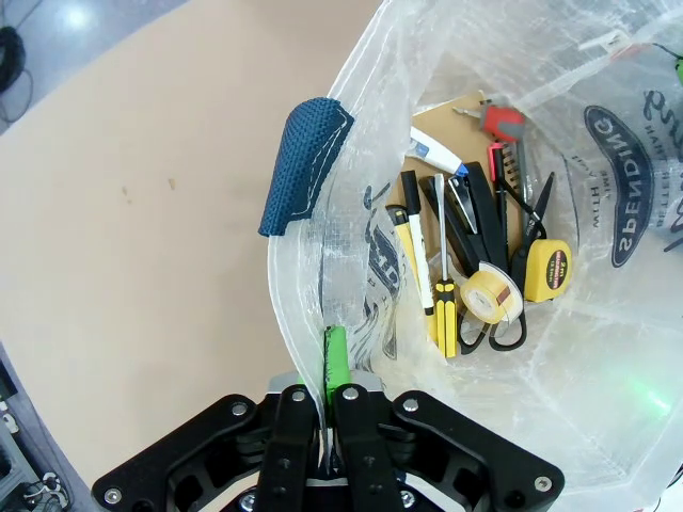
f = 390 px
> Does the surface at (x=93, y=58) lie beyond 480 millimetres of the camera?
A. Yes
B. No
A
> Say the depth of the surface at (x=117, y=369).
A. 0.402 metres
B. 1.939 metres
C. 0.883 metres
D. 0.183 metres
A
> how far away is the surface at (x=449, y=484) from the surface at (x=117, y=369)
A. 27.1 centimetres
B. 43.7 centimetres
B
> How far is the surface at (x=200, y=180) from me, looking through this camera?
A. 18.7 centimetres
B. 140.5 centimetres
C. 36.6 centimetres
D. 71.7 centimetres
C
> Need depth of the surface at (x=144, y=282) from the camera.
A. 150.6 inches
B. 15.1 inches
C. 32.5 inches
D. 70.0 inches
B
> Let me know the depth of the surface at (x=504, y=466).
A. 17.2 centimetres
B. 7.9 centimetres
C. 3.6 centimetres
B
